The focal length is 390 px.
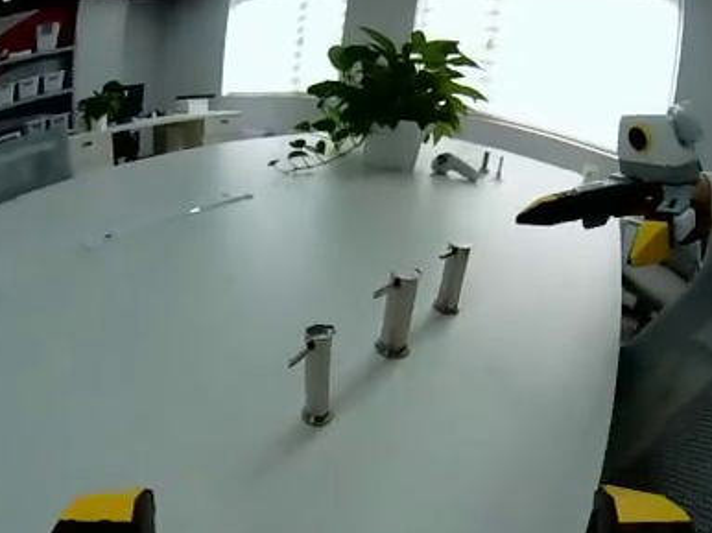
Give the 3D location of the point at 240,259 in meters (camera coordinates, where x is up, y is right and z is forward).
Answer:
(0.010, -0.124, 0.410)

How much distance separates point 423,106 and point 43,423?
0.86 meters

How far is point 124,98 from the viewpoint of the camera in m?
2.79

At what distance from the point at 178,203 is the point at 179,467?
1.643 ft

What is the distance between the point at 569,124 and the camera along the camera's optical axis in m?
2.02

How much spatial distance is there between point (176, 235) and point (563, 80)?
2374 mm

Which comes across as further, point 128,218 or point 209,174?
point 209,174

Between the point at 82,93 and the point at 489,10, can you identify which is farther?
the point at 82,93

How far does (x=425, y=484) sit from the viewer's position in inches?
7.12

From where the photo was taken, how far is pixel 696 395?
19.6 centimetres

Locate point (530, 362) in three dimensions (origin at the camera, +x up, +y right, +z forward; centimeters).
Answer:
(-7.4, 14.2, 28.7)

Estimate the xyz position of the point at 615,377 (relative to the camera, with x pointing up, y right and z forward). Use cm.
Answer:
(-8.8, 22.6, 27.4)

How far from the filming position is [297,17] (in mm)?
2980

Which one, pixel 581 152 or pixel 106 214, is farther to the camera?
pixel 581 152

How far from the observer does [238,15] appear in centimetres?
335.7

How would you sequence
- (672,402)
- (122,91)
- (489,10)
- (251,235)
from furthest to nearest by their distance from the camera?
(122,91), (489,10), (251,235), (672,402)

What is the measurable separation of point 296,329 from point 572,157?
2302mm

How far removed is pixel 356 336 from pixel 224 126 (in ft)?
10.42

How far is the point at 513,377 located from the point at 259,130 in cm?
373.5

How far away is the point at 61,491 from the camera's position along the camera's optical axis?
0.14 m

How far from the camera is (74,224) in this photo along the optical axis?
1.656ft

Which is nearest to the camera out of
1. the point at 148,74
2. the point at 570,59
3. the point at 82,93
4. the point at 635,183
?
the point at 635,183

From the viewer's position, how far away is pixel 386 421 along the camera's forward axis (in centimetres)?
22.1
